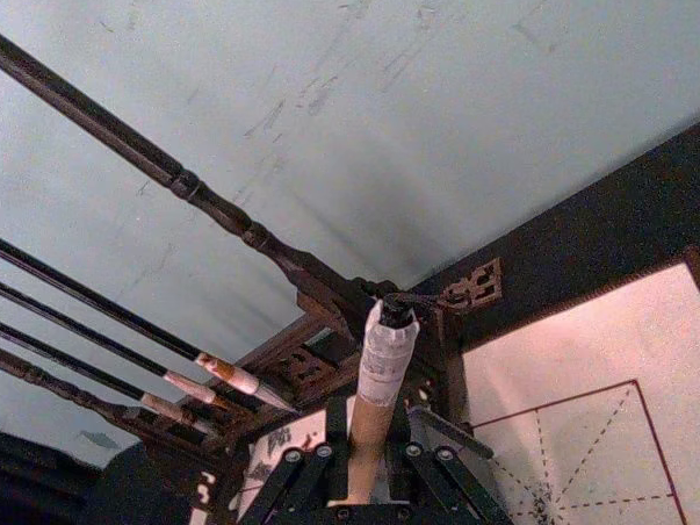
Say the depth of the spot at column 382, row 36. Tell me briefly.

10.3 in from the camera.

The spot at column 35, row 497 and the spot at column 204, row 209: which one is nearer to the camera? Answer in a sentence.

The spot at column 204, row 209 is closest.

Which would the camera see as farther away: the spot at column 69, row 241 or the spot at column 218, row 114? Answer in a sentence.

The spot at column 69, row 241 is more distant.

